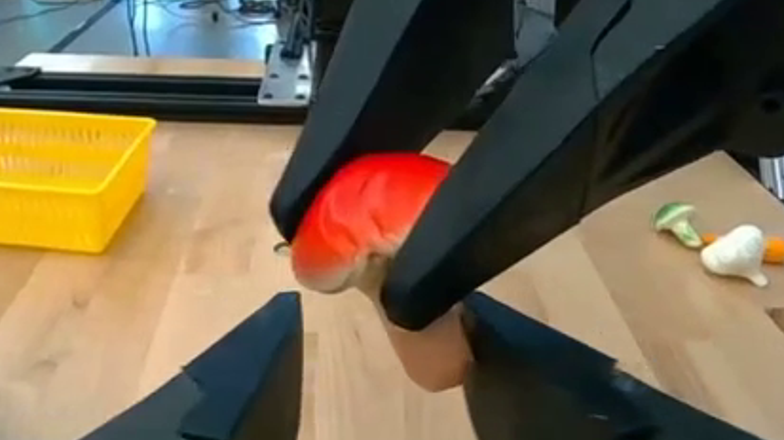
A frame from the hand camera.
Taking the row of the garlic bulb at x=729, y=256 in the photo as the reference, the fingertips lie below it.
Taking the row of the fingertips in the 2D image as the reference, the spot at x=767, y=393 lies below it.
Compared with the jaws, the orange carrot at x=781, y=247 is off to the right.
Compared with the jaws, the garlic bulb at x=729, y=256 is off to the right.
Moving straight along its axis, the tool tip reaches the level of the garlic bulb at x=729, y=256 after 0.276 m.
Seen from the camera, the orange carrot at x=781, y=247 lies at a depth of 0.423 m.
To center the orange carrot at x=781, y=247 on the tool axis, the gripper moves 0.307 m to the right and 0.104 m down.
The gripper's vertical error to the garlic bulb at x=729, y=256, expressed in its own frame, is 0.102 m down.
